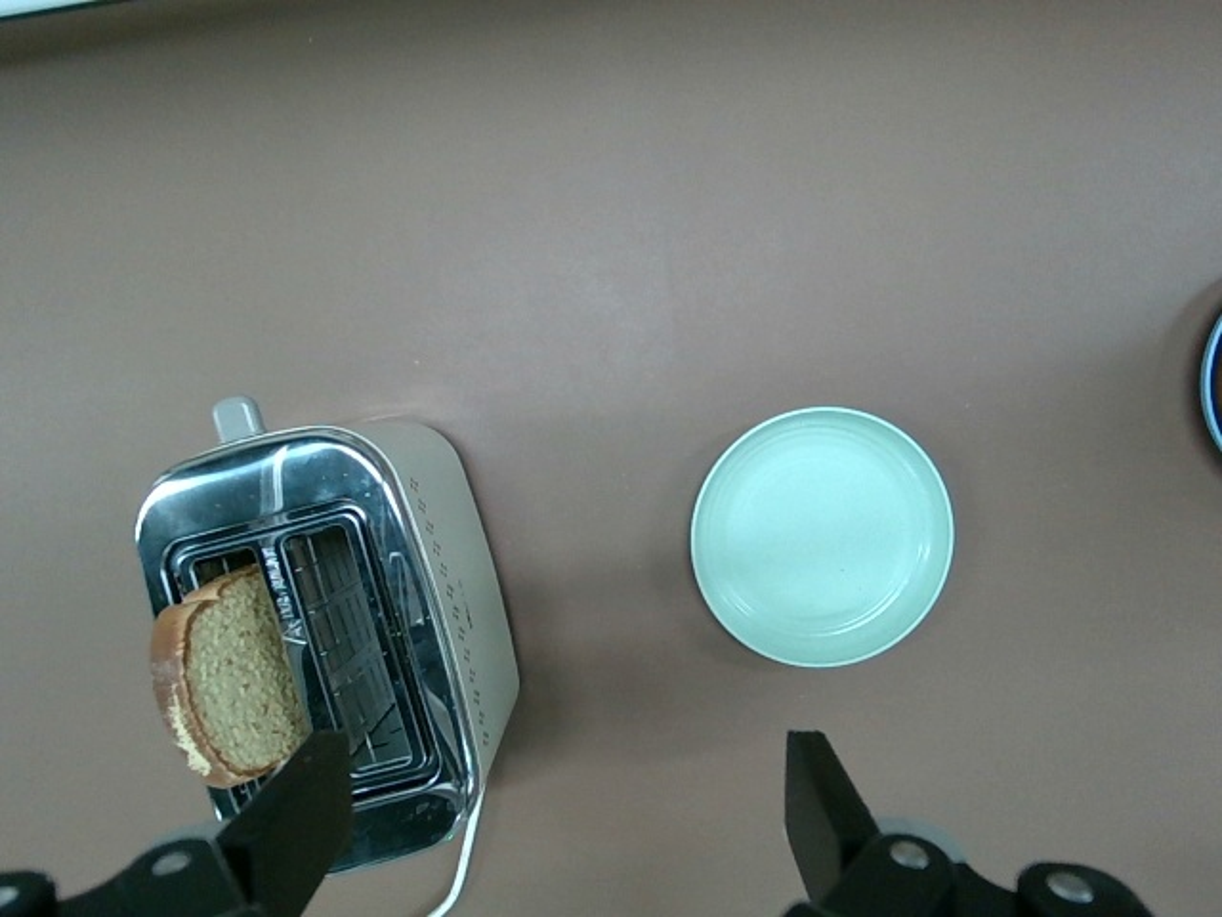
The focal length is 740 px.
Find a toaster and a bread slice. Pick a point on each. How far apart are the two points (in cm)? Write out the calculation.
Toaster: at (354, 516), depth ≈ 39.6 cm
Bread slice: at (222, 677), depth ≈ 37.7 cm
Offset across the image ≈ 10.2 cm
Depth offset = 39.6 - 37.7 = 1.9 cm
Distance = √(offset across the image² + depth offset²) = √(10.2² + 1.9²) = 10.4 cm
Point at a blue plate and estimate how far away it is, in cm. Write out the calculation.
Position in the image: (825, 520)
Edges: (692, 536), (951, 536)
Span in the image = 951 - 692 = 259 px
Physical span ≈ 19.8 cm
Distance from the camera = focal length × physical span / span in the image = 740 × 19.8 / 259 = 56.6 cm
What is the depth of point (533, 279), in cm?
56.4
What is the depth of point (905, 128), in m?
0.55
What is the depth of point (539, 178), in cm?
55.8
